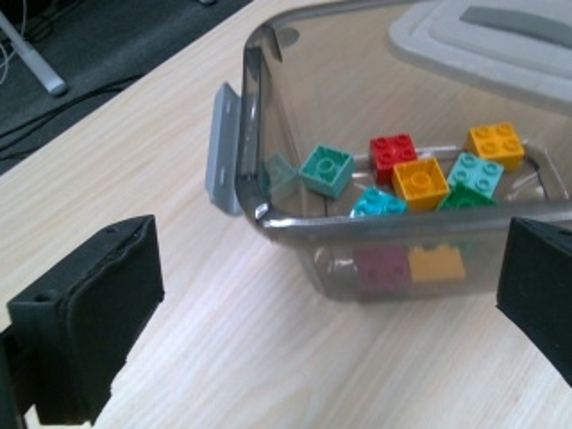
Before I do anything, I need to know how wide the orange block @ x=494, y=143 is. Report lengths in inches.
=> 1.6 inches
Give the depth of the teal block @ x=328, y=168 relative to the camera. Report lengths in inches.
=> 12.1 inches
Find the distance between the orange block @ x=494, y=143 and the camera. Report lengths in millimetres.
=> 291 millimetres
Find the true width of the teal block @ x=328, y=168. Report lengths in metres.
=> 0.035 metres
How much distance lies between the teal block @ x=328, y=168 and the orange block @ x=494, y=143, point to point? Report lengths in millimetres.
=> 126 millimetres
